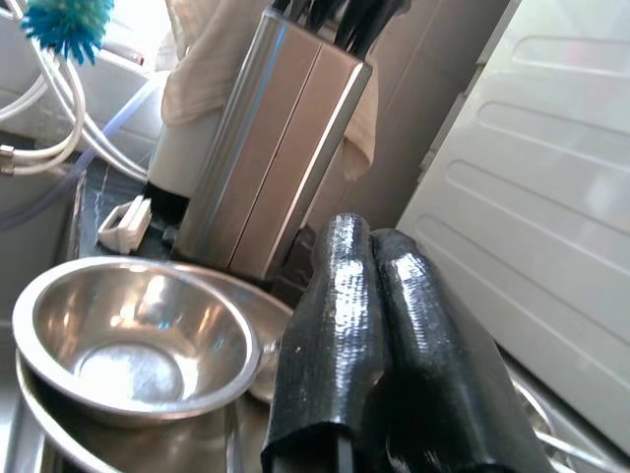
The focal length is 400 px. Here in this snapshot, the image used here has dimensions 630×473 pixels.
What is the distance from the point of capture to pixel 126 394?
8.21 inches

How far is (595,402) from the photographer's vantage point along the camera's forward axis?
36.9 cm

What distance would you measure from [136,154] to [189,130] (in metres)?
0.145

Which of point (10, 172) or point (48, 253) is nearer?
point (10, 172)

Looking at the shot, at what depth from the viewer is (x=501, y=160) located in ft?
1.607

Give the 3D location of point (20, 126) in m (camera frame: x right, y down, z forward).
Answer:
(-0.338, -0.124, 0.445)

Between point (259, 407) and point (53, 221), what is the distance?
15.07 inches

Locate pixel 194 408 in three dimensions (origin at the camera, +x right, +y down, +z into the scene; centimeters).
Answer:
(-5.4, 7.7, 17.4)

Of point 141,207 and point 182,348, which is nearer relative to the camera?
point 182,348

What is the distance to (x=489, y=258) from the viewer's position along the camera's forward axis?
47.4 cm

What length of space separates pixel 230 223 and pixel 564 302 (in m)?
0.349

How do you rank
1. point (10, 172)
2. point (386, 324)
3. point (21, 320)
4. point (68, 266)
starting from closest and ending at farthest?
point (386, 324) < point (21, 320) < point (68, 266) < point (10, 172)

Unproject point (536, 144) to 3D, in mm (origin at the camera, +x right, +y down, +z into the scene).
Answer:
(261, -106, 459)

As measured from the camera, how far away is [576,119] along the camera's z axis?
1.417 ft

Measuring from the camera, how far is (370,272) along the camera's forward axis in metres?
0.069

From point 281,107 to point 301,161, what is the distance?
0.166ft

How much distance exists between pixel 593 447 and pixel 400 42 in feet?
1.870

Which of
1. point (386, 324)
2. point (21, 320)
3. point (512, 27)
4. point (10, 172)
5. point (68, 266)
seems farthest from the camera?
point (512, 27)

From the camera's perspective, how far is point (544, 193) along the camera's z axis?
441mm

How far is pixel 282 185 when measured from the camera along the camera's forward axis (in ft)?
1.196

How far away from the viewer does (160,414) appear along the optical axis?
6.49 inches

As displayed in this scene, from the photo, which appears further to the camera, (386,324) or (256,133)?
(256,133)

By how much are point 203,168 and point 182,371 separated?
19.7 centimetres
